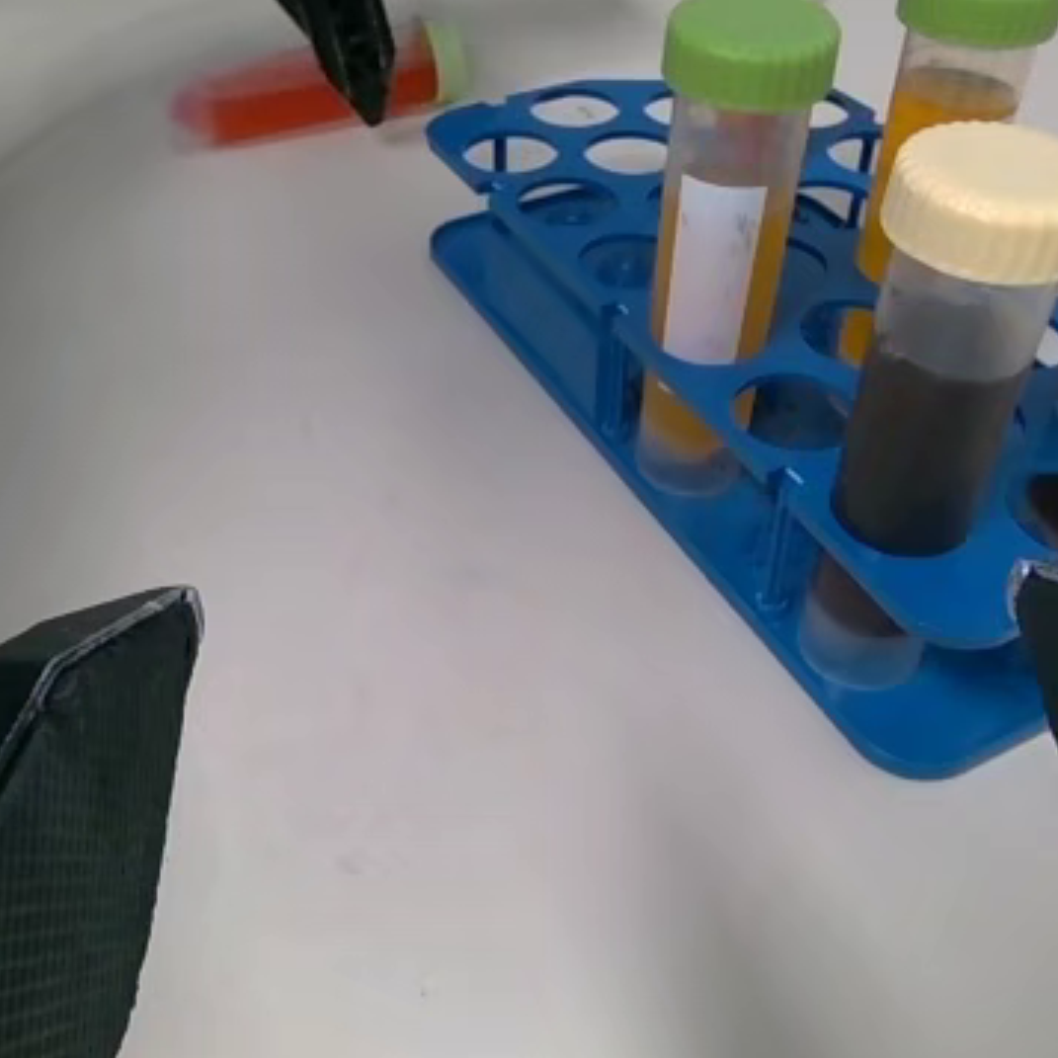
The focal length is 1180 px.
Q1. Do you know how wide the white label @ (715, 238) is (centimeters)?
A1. Approximately 1.7 centimeters

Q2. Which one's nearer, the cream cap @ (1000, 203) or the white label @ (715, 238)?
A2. The cream cap

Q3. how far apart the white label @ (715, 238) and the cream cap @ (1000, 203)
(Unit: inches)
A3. Approximately 3.1 inches

